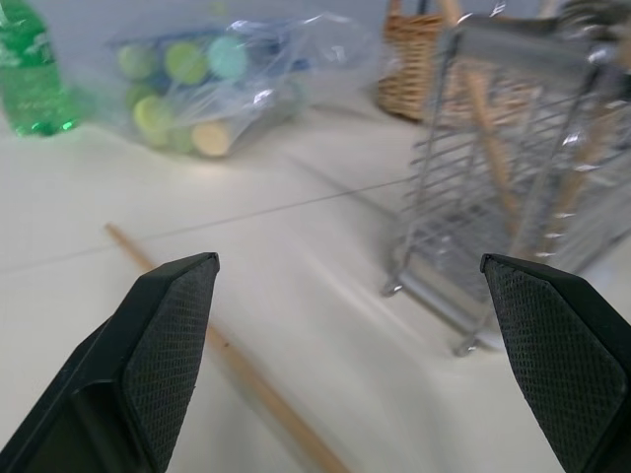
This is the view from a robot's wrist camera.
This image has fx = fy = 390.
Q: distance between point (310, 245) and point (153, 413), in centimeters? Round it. 21cm
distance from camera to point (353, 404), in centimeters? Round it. 17cm
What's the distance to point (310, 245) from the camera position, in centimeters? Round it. 27cm
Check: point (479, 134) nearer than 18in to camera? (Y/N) Y
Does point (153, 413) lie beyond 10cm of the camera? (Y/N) N
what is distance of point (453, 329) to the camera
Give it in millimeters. 214mm
